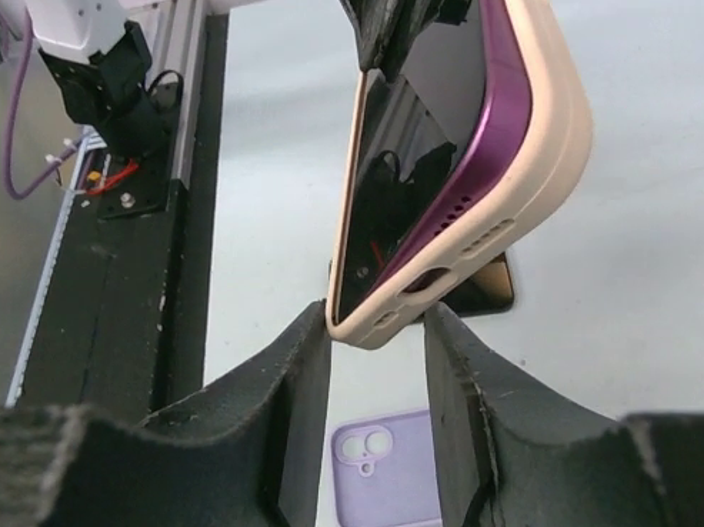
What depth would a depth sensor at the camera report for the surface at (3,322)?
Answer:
The camera is 0.525 meters from the surface at (3,322).
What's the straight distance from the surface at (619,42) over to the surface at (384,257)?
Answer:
Estimated: 0.591 meters.
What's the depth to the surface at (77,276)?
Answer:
Around 0.534 meters.
